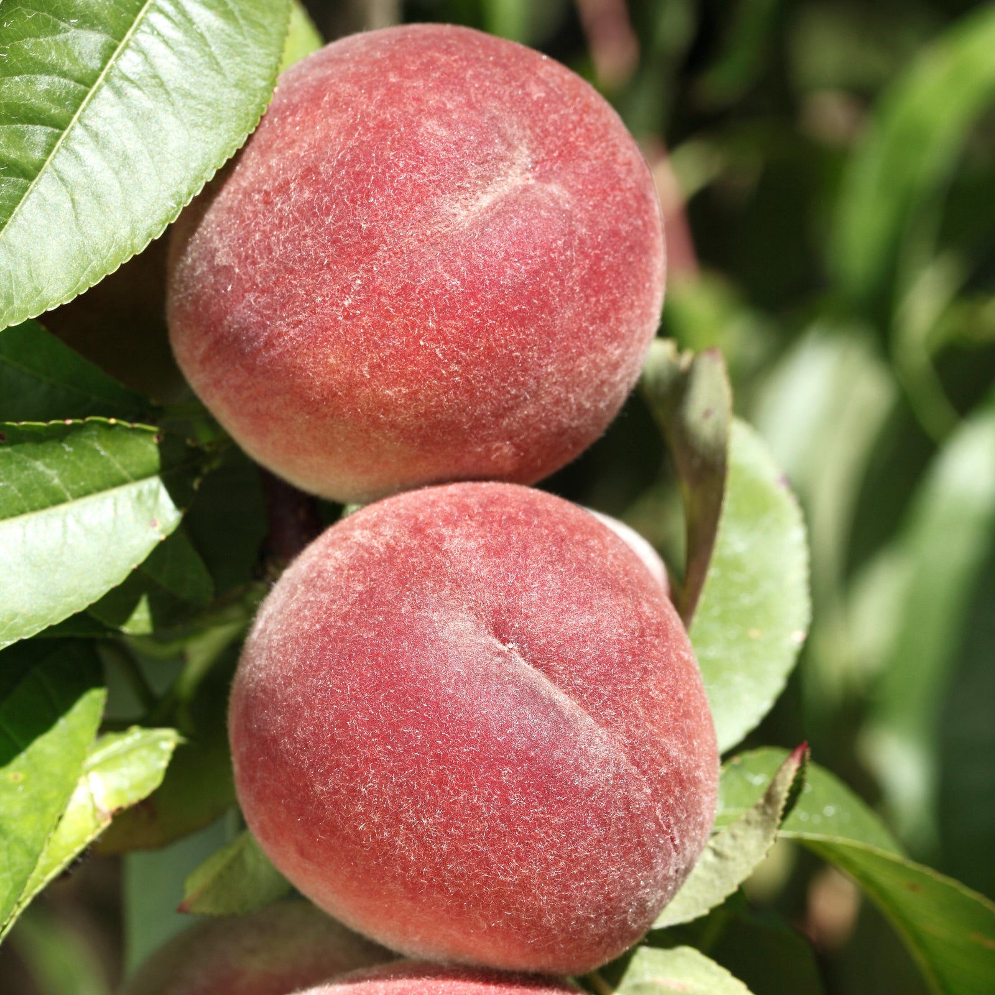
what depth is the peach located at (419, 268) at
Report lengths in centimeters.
~23.5 cm
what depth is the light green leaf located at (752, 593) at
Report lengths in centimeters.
~28.8 cm
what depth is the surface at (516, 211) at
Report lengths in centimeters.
~23.7 cm
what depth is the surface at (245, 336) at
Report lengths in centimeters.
~24.0 cm
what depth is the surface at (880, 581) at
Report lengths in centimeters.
~42.3 cm
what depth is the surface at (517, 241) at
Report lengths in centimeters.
~23.6 cm
